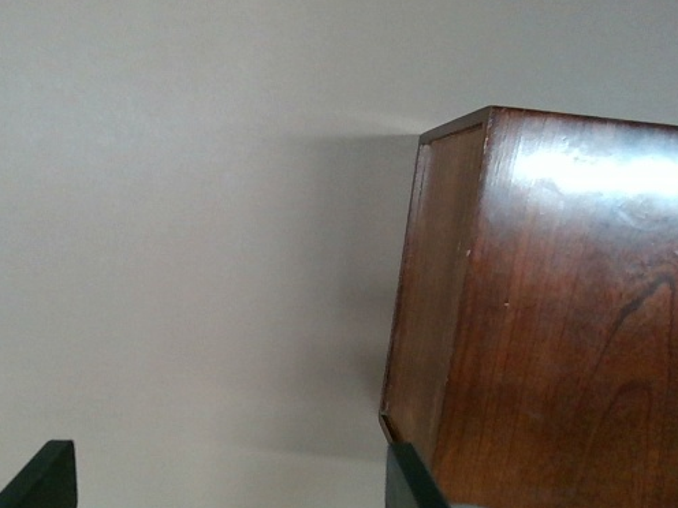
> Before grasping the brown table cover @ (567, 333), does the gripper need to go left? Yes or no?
no
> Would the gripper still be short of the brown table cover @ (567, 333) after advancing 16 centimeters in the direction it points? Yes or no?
yes
